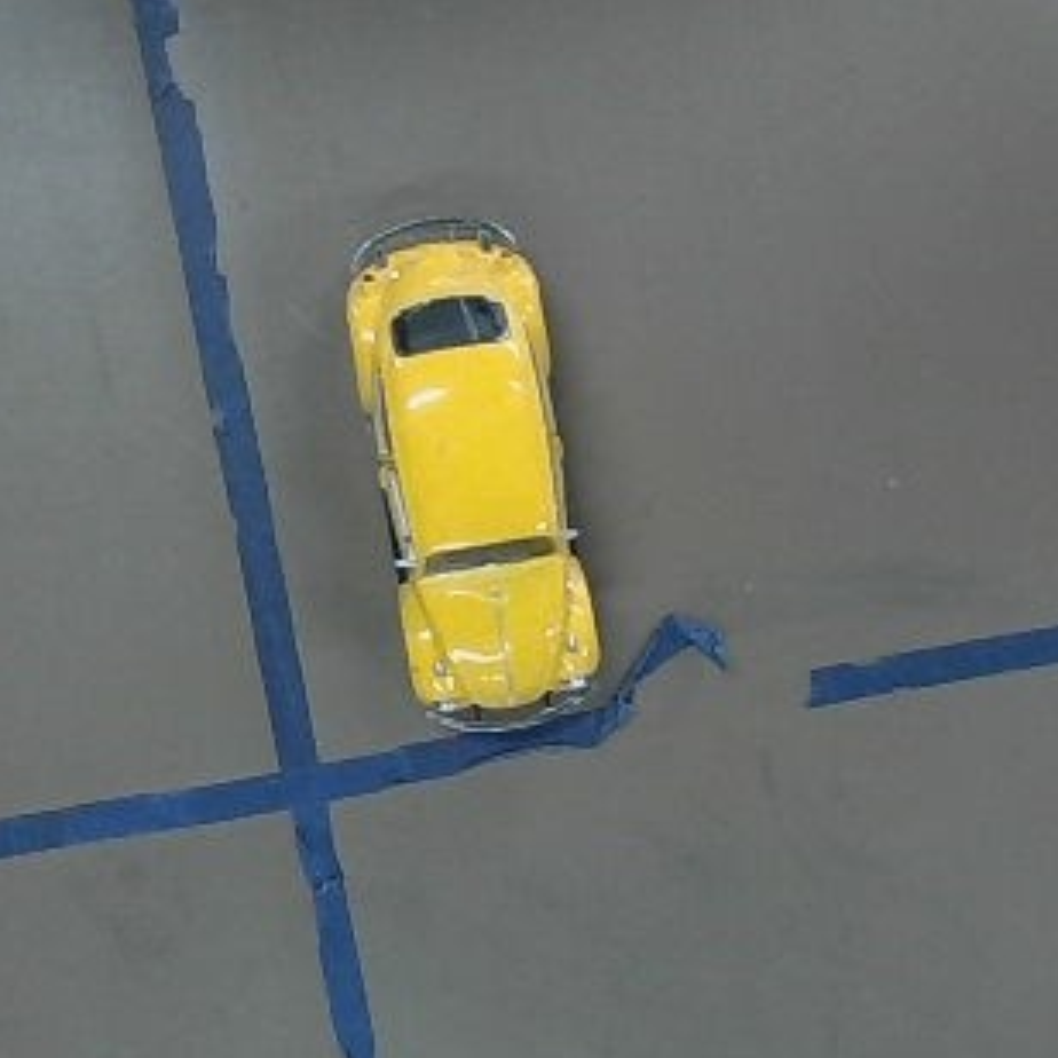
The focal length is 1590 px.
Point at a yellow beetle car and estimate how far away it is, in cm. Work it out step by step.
Pixel: (441, 300)
Opposite edges: (384, 488), (560, 458)
Apparent size = √((560 − 384)² + (488 − 458)²) = 179 px
Actual size ≈ 4.2 cm
Depth = focal length × actual size ÷ apparent size = 1590 × 4.2 ÷ 179 = 37.3 cm
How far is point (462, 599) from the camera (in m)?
0.38
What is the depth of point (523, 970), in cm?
42.3
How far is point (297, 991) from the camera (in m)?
0.42
